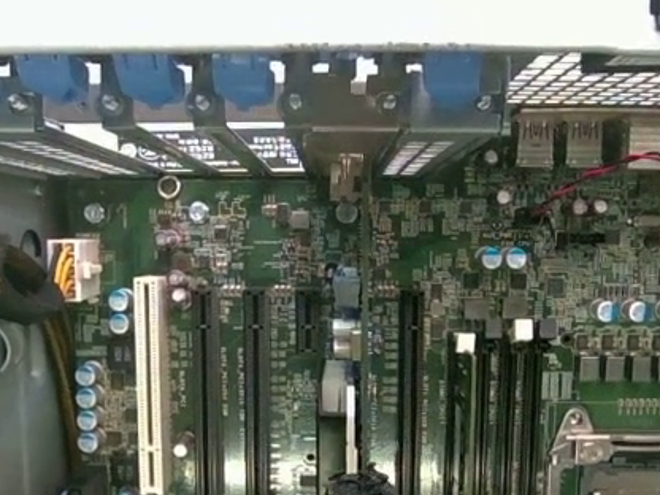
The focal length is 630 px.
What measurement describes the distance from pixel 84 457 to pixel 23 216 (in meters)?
0.100

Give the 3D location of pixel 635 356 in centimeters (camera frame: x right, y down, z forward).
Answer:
(12.1, 4.3, 24.4)

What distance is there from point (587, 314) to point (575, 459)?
0.059 metres

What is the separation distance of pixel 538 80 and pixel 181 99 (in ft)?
0.331

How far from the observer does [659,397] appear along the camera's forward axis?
0.246 meters

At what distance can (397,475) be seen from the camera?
247 mm

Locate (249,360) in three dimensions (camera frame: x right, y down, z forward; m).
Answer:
(-0.032, 0.046, 0.248)

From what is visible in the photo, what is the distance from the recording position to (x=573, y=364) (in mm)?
247

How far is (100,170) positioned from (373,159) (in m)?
0.100

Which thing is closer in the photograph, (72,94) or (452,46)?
(452,46)

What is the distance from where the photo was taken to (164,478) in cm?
23.9

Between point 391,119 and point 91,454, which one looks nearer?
point 391,119

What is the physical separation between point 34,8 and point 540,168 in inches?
7.60

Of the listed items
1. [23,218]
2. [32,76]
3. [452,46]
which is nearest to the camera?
[452,46]

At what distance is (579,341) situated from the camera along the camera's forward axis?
0.807ft

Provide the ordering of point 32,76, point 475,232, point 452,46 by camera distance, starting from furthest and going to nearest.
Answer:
point 475,232 > point 32,76 > point 452,46

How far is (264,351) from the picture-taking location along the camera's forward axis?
0.811 ft

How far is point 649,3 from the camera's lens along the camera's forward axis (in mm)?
98

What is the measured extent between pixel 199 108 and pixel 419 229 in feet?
0.419

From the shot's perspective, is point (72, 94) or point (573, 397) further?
point (573, 397)

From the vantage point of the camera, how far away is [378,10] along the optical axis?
0.099 m

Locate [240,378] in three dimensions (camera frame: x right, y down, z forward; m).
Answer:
(-0.036, 0.053, 0.249)

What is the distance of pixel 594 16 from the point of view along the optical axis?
0.323 feet
